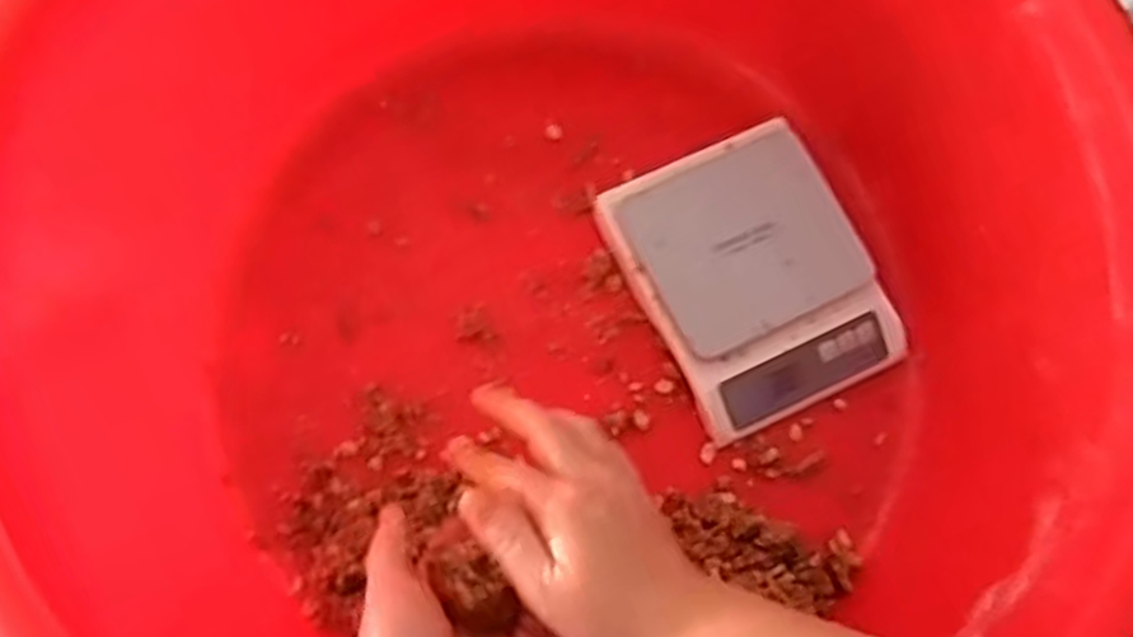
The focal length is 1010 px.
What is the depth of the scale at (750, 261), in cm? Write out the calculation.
Opposite edges: (691, 153), (816, 403)
Physical size ≈ 18.4 cm
Size in pixels = √((816 − 691)² + (403 − 153)²) = 280 px
Distance from the camera = focal length × physical size ÷ size in pixels = 1010 × 18.4 ÷ 280 = 66.4 cm
